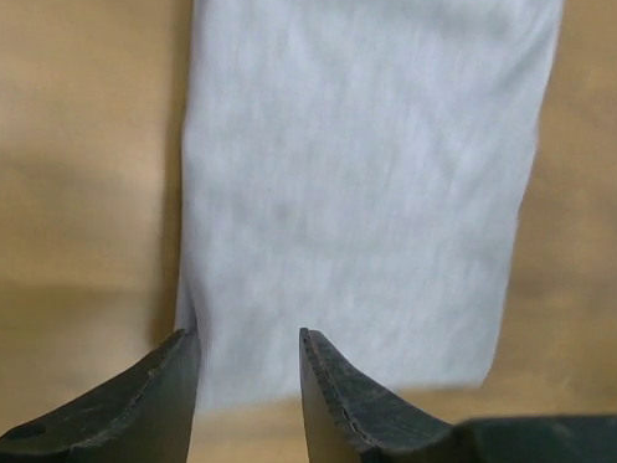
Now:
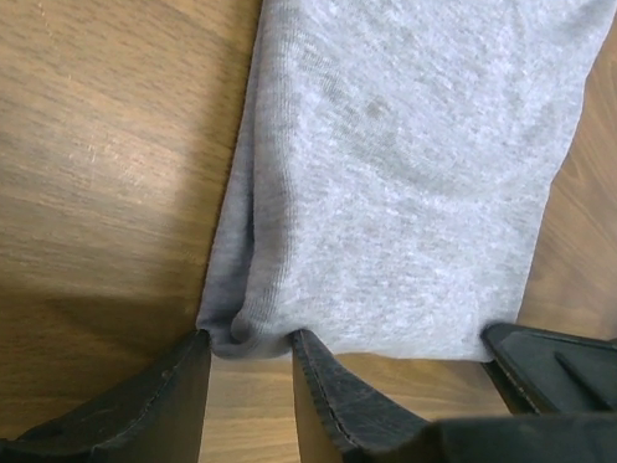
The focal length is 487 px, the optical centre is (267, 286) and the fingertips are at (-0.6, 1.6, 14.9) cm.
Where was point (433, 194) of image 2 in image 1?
[368, 256]
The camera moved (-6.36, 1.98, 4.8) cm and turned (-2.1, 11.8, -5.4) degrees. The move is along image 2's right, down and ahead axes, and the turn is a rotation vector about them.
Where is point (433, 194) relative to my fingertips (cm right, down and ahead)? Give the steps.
Same point in image 1: (368, 256)
Lens distortion: small
Corrected for the turn = (368, 256) rotated by (2.1, -11.8, 5.4) degrees = (270, 244)
Disparity in x = 270 - 433 = -163 px
Pixels from centre = 270 - 267 = 3 px
Depth = (focal length * move right - pixels from centre * move ahead) / disparity = (487 * (-6.36) - 3 * 4.8) / (-163) = (-3097.32 - 14.4) / (-163) = -3111.72 / (-163) = 19.1 cm
Right of the camera = (x - centre x) * depth / focal length = (433 - 267) * 19.1 / 487 = 6.5 cm
Down from the camera = (y - centre y) * depth / focal length = (194 - 286) * 19.1 / 487 = -3.6 cm
Offset = (right, down, depth) - fingertips = (6.5, -3.6, 19.1) - (-0.6, 1.6, 14.9) = (7.1, -5.2, 4.2) cm
Would the fingertips close on that exact spot? no
